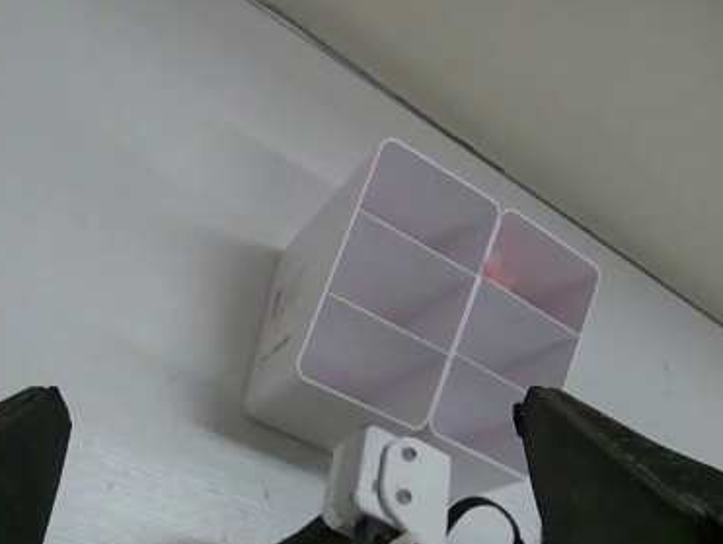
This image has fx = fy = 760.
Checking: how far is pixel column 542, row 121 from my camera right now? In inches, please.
30.2 in
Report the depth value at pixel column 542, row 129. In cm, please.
77.5 cm
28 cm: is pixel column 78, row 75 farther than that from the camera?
yes
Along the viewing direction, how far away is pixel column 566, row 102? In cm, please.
74.7 cm
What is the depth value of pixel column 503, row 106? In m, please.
0.763 m
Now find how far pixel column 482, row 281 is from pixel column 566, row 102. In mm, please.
323 mm
